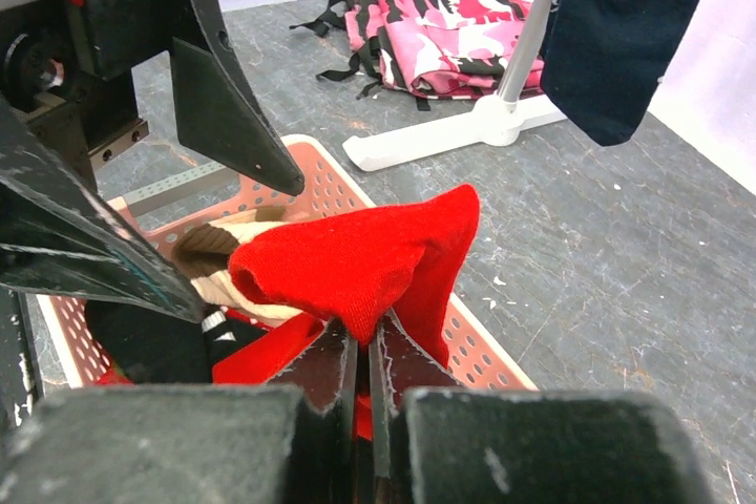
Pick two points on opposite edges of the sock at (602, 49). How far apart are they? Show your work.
Real size ≈ 7.8 cm
Opposite edges: (548, 23), (660, 78)
Size in pixels = sqrt((660 - 548)^2 + (78 - 23)^2) = 125 px
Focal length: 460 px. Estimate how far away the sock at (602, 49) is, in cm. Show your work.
Depth = focal length * real size / size in pixels = 460 * 7.8 / 125 = 28.7 cm
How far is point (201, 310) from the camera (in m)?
0.175
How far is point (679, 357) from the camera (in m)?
0.379
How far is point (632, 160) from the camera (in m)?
0.521
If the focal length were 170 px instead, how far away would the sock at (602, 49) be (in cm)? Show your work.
Depth = focal length * real size / size in pixels = 170 * 7.8 / 125 = 10.6 cm
